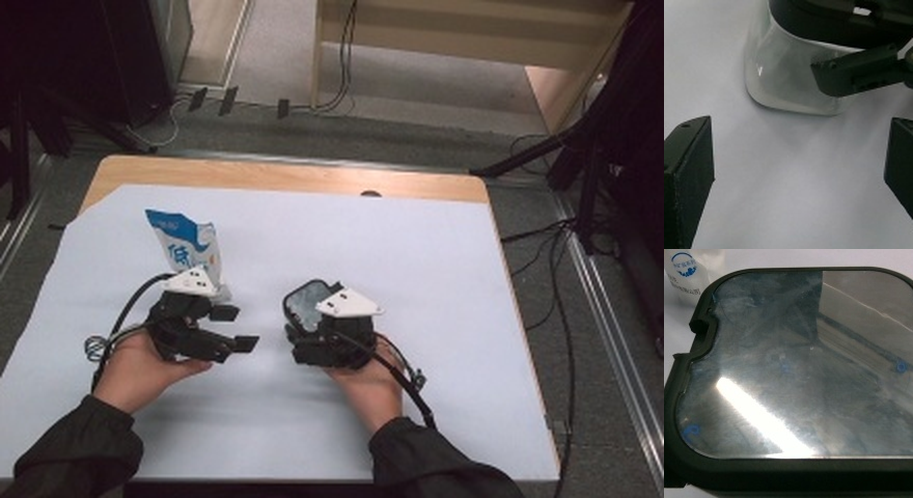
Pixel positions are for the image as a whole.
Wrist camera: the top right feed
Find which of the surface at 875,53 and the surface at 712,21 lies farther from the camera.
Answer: surface at 712,21
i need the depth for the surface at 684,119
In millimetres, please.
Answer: 174
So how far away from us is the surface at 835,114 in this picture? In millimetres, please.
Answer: 207
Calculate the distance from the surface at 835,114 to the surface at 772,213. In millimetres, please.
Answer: 81
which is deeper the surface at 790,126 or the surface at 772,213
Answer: surface at 790,126
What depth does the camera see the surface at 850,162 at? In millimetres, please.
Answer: 194
